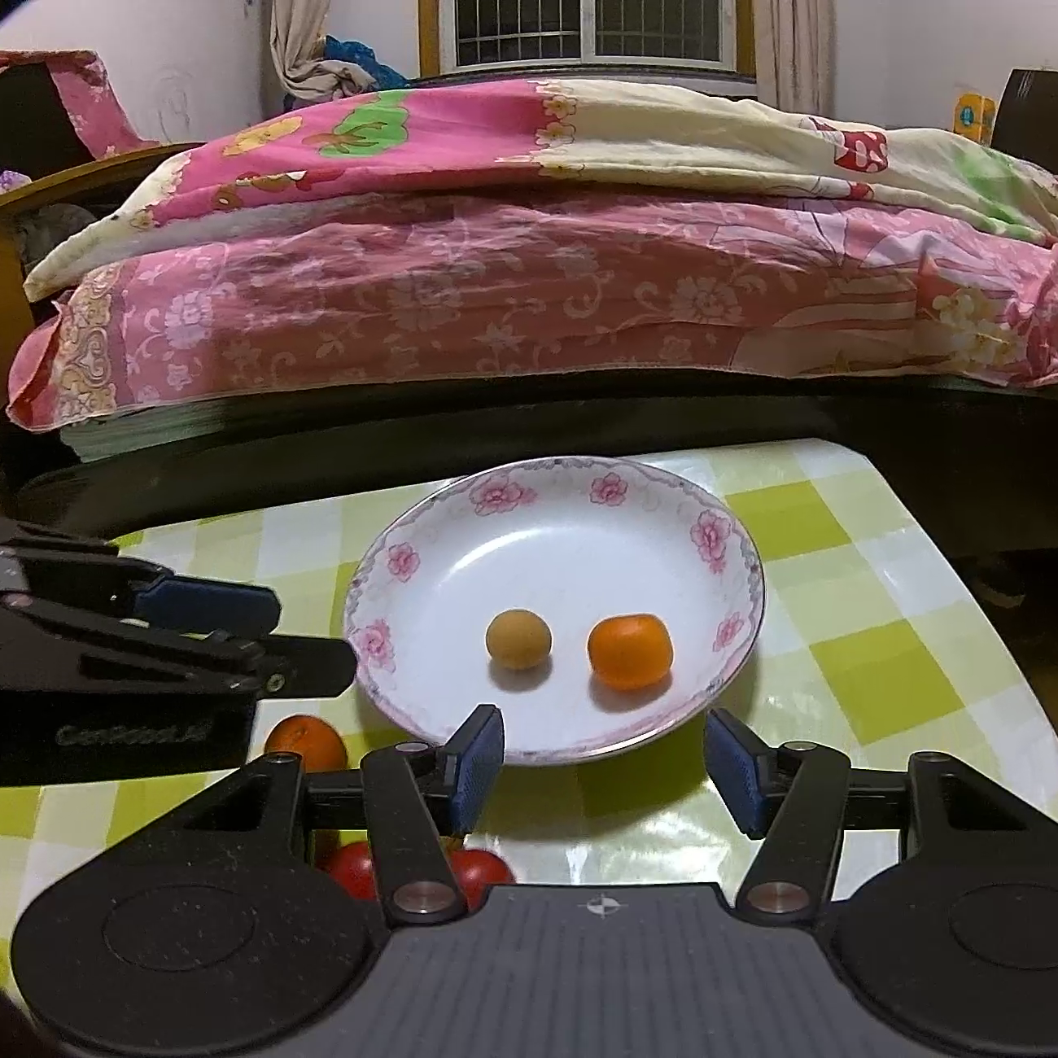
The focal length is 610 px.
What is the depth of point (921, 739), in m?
0.22
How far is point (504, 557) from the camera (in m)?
0.30
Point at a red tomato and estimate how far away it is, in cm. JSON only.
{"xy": [478, 868], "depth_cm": 17.3}
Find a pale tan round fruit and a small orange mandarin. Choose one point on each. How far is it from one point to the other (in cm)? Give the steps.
Pale tan round fruit: pixel (518, 640), depth ≈ 24.2 cm
Small orange mandarin: pixel (631, 652), depth ≈ 23.0 cm
Gap in the image plane ≈ 4.5 cm
Depth gap = 24.2 - 23.0 = 1.2 cm
Straight-line distance = √(gap in the image plane² + depth gap²) = √(4.5² + 1.2²) = 4.7 cm
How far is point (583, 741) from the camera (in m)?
0.22
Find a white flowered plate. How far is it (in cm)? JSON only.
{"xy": [577, 541], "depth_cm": 31.0}
